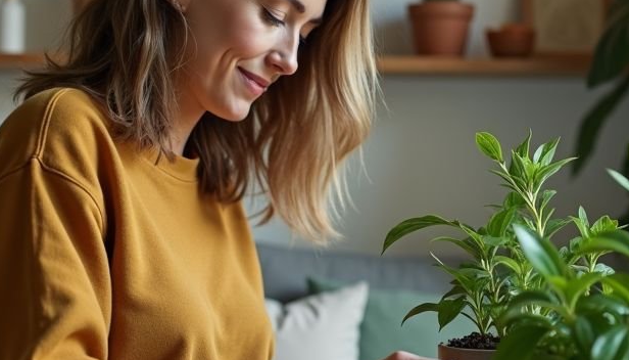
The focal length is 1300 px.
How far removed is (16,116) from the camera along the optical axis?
4.52ft

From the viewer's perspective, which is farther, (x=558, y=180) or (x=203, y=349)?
(x=558, y=180)

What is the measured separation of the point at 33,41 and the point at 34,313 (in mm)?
2764

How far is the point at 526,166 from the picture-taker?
1220 mm

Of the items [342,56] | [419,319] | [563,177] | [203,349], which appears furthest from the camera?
[563,177]

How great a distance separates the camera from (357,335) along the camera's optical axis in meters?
3.30

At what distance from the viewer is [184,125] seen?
5.40 ft

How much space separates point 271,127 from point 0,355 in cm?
67

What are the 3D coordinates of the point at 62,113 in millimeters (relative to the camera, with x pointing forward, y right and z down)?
(1390, -261, -70)

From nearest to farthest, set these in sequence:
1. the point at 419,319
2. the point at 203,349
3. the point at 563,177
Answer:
the point at 203,349
the point at 419,319
the point at 563,177

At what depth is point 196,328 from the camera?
4.73ft

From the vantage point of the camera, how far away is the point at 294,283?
11.5ft

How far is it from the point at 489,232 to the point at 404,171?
266 cm

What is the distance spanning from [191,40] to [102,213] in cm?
31

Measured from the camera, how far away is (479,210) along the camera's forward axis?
386cm

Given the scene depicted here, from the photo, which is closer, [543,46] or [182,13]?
[182,13]

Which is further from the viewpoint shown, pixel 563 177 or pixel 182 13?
pixel 563 177

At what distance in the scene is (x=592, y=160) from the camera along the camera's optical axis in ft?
12.6

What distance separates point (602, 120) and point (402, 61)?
59 cm

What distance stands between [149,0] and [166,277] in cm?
35

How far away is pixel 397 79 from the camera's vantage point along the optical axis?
385 cm

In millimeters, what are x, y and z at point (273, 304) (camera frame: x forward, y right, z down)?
(3306, -103, 312)

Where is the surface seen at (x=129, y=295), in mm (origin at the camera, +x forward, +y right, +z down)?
(1390, -193, 120)
